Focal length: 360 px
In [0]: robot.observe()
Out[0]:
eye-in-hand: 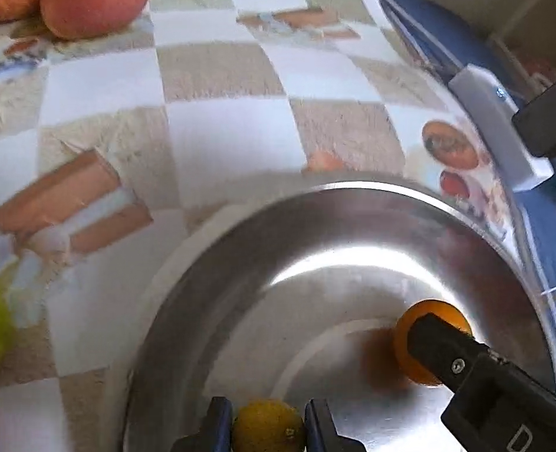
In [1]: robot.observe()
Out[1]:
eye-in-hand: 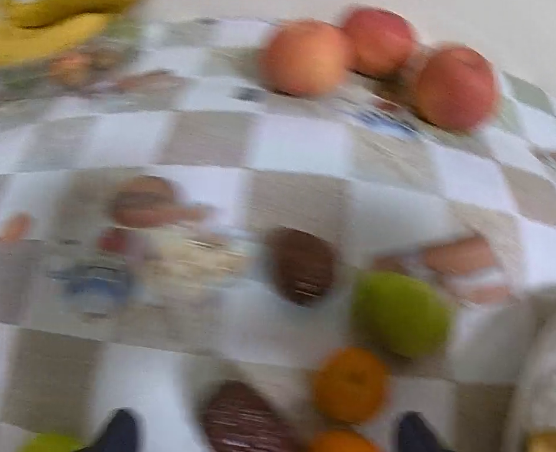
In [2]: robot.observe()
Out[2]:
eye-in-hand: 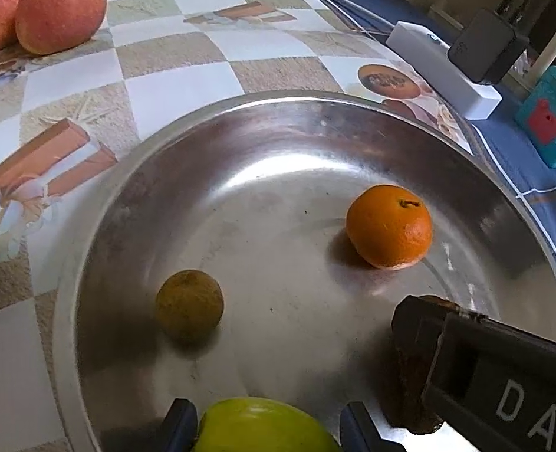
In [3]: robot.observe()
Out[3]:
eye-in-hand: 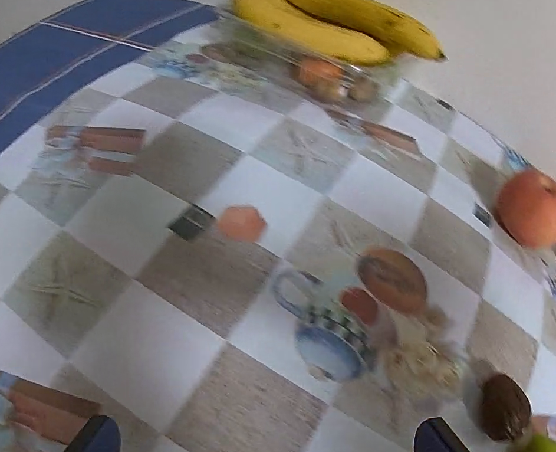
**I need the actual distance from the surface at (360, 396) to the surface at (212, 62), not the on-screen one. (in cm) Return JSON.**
{"value_cm": 33.8}

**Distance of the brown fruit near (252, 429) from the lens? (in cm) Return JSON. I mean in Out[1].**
{"value_cm": 13.5}

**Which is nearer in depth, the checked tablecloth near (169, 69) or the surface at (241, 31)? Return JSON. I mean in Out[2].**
{"value": "checked tablecloth near (169, 69)"}

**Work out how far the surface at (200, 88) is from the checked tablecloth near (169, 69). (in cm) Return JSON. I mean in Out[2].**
{"value_cm": 3.0}

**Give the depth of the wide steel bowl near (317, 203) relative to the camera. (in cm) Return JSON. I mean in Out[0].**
{"value_cm": 15.2}

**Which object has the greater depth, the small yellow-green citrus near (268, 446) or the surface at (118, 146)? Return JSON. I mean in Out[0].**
{"value": "surface at (118, 146)"}

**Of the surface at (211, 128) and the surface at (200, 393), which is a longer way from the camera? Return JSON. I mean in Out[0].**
{"value": "surface at (211, 128)"}

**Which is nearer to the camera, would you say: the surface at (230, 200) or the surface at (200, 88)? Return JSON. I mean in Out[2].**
{"value": "surface at (230, 200)"}

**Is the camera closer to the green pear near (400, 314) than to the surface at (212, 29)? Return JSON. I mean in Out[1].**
{"value": true}

